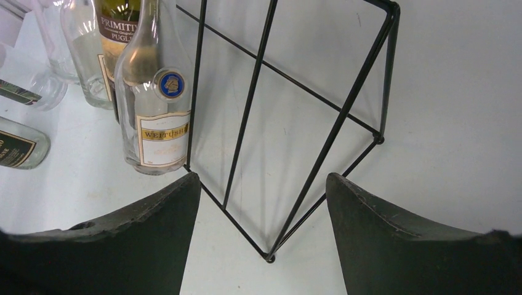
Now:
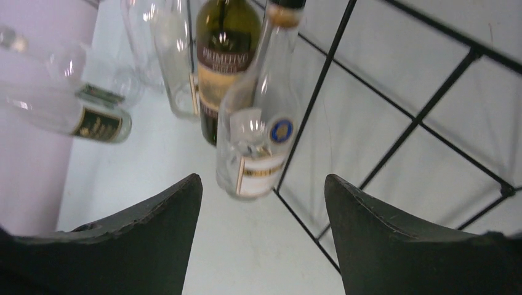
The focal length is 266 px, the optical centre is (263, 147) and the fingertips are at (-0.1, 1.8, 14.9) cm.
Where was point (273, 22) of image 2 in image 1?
out of view
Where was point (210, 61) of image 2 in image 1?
[108, 28]
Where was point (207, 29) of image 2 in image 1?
out of view
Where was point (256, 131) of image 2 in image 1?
[150, 89]
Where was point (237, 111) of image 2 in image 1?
[130, 68]
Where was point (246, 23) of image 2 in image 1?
out of view
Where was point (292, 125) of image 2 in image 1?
[182, 79]
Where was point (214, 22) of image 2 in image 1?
out of view
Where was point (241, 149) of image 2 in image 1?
[137, 109]
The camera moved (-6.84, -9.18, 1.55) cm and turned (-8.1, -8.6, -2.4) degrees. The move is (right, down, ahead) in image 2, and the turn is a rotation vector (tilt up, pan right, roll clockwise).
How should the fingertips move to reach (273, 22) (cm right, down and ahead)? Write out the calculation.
In image 1: out of view, so can't triangulate
Depth by eye ≈ 20.5 cm
Right of the camera ≈ 0.8 cm
Down from the camera ≈ -9.8 cm
From the fingertips = (right, down, depth) − fingertips = (0.8, -9.8, 20.5) − (-0.1, 1.8, 14.9) = (0.9, -11.6, 5.6) cm
Between the fingers? no
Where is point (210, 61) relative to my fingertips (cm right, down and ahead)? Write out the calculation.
In image 1: (108, 28)
Lens distortion: small
Without the rotation = (108, 28) rotated by (8.1, 8.6, 2.4) degrees = (154, -15)
Disparity in y = -15 − 61 = -76 px
Pixels from centre = -15 − 147 = -162 px
Depth = (focal length × move down − pixels from centre × move ahead) / disparity = (266 × (-9.18) − (-162) × 1.55) / (-76) = (-2441.88 − (-251.1)) / (-76) = -2190.78 / (-76) = 28.8 cm
Right of the camera ≈ -5.8 cm
Down from the camera ≈ -9.5 cm
From the fingertips = (right, down, depth) − fingertips = (-5.8, -9.5, 28.8) − (-0.1, 1.8, 14.9) = (-5.7, -11.3, 13.9) cm
Between the fingers? no
